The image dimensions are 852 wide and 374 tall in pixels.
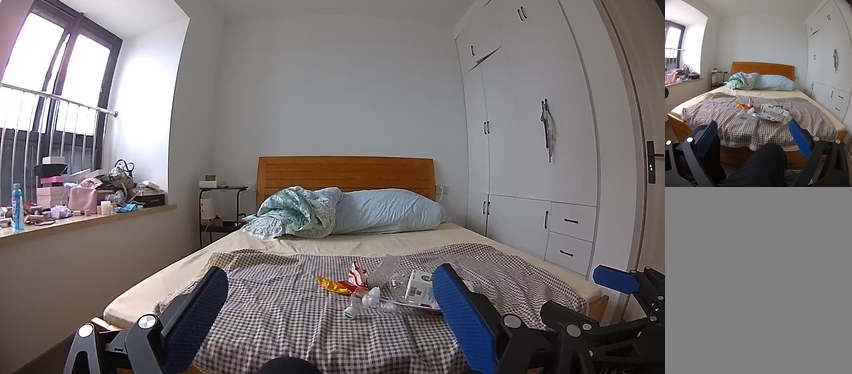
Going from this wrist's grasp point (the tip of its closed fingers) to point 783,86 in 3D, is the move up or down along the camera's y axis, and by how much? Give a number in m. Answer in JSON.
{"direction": "up", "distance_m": 0.174}

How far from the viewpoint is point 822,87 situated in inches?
60.21

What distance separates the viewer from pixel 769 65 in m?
2.29

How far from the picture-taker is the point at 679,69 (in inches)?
54.40

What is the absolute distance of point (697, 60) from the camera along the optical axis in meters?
1.69

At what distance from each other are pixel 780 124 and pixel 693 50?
2476 millimetres

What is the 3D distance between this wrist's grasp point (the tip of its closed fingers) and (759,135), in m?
0.41

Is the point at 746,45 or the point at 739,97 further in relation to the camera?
the point at 746,45

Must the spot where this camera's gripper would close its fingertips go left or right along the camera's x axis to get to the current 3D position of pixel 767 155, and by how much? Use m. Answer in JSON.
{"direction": "right", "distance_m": 0.041}

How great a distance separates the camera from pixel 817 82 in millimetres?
1743

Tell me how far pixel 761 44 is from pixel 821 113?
2.24 meters

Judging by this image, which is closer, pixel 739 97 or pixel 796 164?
pixel 796 164

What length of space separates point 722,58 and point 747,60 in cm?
78.6

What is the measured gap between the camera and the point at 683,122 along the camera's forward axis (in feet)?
1.61

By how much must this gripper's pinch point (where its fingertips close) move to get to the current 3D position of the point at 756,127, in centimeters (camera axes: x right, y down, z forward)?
(-0.6, 17.6, 41.2)

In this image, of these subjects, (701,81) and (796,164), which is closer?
(796,164)

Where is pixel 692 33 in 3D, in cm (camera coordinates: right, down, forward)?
(-180.5, -169.8, 151.7)

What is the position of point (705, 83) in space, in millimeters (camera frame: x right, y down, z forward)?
(-1368, -263, 2028)

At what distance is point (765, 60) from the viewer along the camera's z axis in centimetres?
233.1

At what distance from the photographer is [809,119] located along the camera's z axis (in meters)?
0.67

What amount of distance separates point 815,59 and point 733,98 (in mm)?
2111

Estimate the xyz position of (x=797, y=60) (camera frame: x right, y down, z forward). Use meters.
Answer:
(1.146, -0.961, 2.251)

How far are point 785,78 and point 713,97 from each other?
1.44m

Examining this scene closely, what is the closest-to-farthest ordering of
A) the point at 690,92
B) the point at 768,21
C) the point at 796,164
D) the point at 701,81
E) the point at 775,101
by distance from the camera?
the point at 796,164 → the point at 775,101 → the point at 690,92 → the point at 701,81 → the point at 768,21

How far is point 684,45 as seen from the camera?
1.59m

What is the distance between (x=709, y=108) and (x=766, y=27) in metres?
2.60

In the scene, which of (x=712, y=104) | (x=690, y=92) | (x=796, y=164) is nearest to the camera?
(x=796, y=164)
